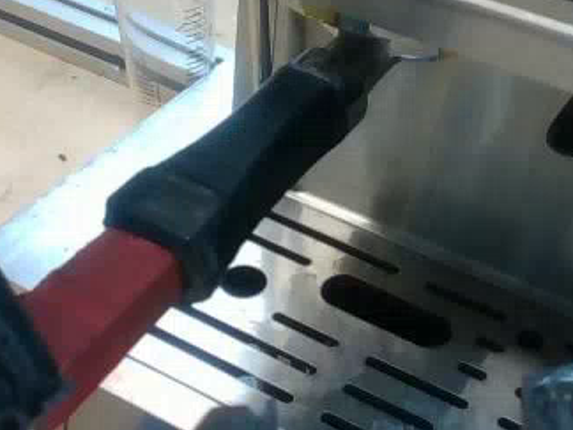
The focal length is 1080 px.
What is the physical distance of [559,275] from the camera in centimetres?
41.5

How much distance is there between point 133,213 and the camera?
246 millimetres

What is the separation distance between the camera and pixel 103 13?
64.4 cm

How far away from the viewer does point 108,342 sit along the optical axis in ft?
0.75

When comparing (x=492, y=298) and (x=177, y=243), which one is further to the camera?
(x=492, y=298)

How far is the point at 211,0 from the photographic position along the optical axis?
0.54 m

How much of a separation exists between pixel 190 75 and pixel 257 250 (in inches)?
5.50

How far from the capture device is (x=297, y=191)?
0.47m

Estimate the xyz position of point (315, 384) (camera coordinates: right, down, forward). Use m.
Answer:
(0.010, 0.061, 0.388)

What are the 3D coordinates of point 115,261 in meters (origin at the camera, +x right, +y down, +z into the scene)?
(-0.037, 0.010, 0.239)

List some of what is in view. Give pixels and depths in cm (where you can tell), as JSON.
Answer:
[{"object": "metal holder", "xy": [356, 59], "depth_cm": 29.5}, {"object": "measuring glass", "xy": [156, 9]}]

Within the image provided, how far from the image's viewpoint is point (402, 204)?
1.445ft

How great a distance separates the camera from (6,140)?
0.60 m

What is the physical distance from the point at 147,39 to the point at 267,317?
183 millimetres

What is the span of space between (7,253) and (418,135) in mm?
175

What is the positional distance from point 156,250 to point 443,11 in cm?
8.4

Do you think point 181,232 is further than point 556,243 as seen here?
No

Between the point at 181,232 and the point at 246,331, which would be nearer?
the point at 181,232
